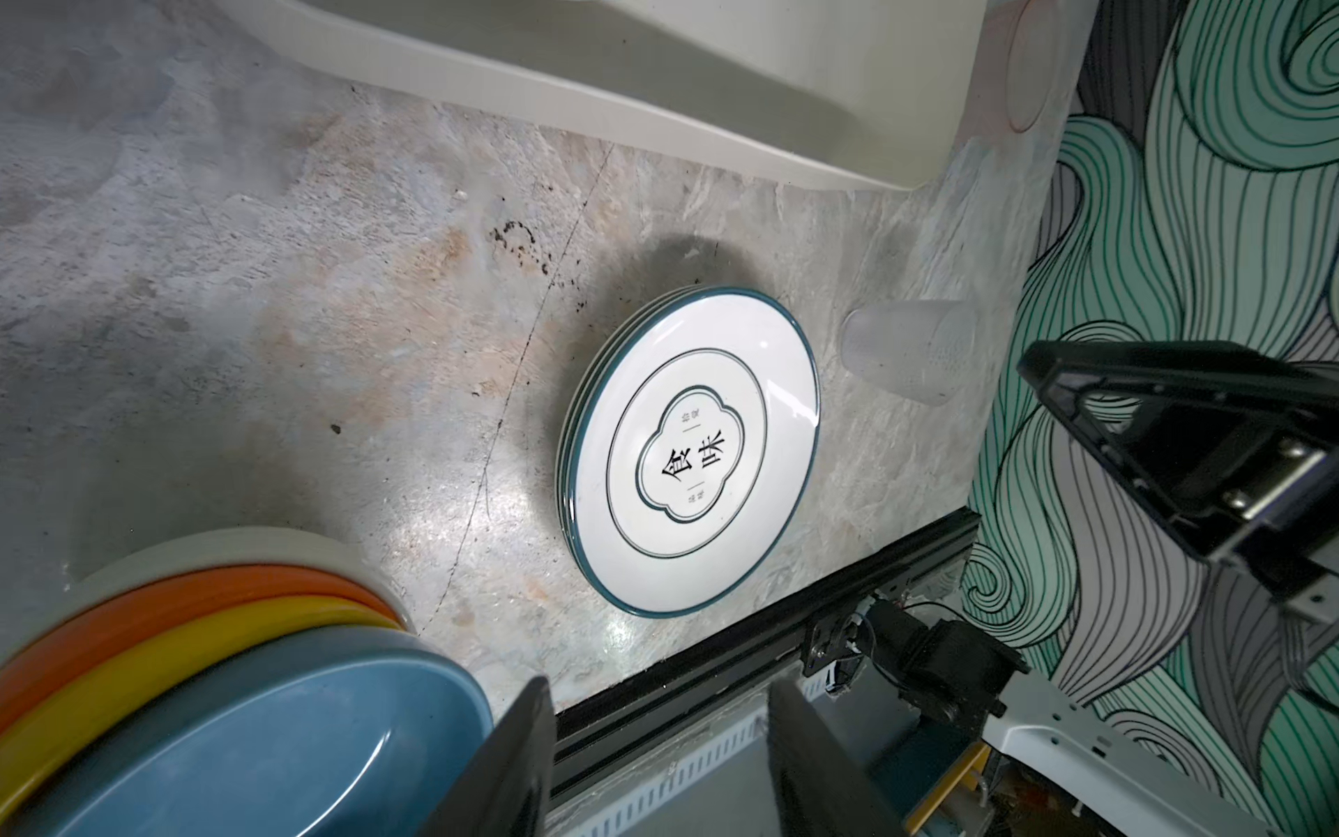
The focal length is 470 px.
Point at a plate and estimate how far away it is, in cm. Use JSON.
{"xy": [685, 451], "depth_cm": 30.3}
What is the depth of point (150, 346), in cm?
16.4
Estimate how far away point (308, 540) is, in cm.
16.5
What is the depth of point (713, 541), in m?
0.339
